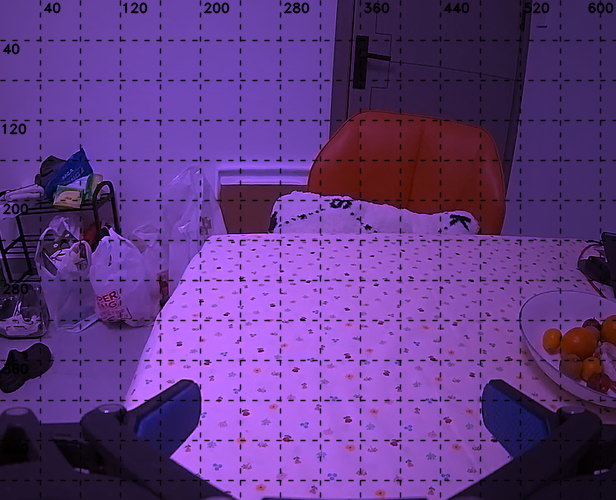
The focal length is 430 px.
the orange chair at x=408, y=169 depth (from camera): 102.7 centimeters.
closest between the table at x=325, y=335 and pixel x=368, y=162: The table at x=325, y=335.
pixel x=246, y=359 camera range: 41.9 centimeters.
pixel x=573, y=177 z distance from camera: 140.0 centimeters.
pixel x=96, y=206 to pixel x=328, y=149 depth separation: 65.5 centimeters.
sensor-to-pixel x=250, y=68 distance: 170.0 centimeters.
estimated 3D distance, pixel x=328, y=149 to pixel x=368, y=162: 10.3 centimeters.
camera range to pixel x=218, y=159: 186.7 centimeters.
